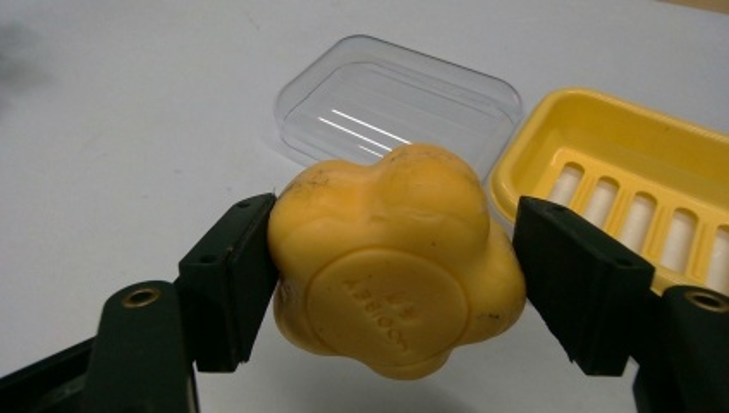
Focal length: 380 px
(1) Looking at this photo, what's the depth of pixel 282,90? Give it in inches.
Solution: ~10.0 inches
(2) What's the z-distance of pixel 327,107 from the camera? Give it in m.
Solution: ~0.242 meters
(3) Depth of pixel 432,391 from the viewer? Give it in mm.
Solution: ~145 millimeters
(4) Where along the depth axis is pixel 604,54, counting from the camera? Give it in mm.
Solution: ~263 millimeters
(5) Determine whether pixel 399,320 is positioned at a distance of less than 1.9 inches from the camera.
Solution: No
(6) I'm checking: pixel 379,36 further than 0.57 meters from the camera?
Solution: No
